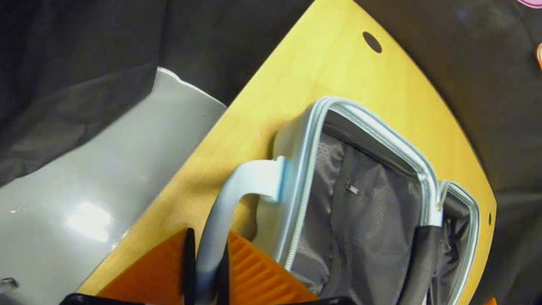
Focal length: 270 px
The distance from the camera to the light blue suitcase near (x=301, y=175) is 7 in.
The distance from the camera to the surface at (x=22, y=109) is 17 in.
The distance from the camera to the surface at (x=306, y=68) is 13 in.
The distance from the camera to the yellow table near (x=338, y=56) is 15 in.
The distance from the camera to the surface at (x=80, y=129) is 27 in.
The distance from the camera to the surface at (x=161, y=21) is 24 in.
The yellow table near (x=338, y=56) lies at a distance from the light blue suitcase near (x=301, y=175) of about 12 in.
The photo places the surface at (x=166, y=114) at a depth of 37 in.
